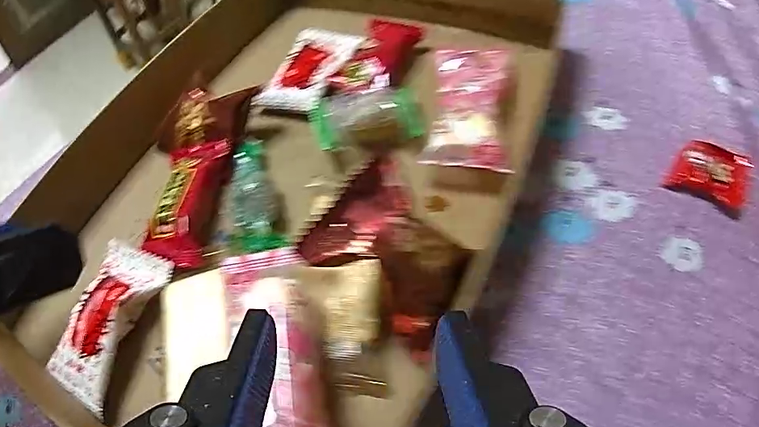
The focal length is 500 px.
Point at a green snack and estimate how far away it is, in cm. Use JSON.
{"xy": [375, 119], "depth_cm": 22.6}
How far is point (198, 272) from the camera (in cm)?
20.5
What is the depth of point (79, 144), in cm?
23.4
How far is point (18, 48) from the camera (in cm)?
240.6
